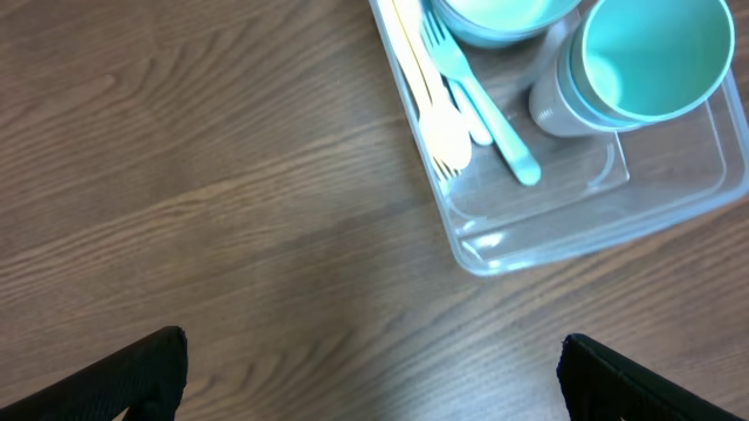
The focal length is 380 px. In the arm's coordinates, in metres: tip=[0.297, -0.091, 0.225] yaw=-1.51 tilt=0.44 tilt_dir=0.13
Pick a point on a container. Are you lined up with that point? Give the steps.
Container: at (627, 185)
Spot straight below the gripper: (383, 245)
Gap right in the image ≈ 0.204 m
Gap up in the image ≈ 0.054 m
Image right, in the arm's axes = (cos(yaw), sin(yaw)) = (cos(-1.51), sin(-1.51)) = (0.061, -0.998)
Image up, in the arm's axes = (-sin(yaw), cos(yaw)) = (0.998, 0.061)
Move = gap right × image right + gap up × image up = 0.204 × (0.061, -0.998) + 0.054 × (0.998, 0.061) = (0.066, -0.200) m
Target = tip + move = (0.297, -0.091) + (0.066, -0.200) = (0.363, -0.291) m
Distance to move = √(0.066² + (-0.200)²) = 0.211 m
Lined up (within 0.02 m)? 0.211 ≥ 0.02, so no
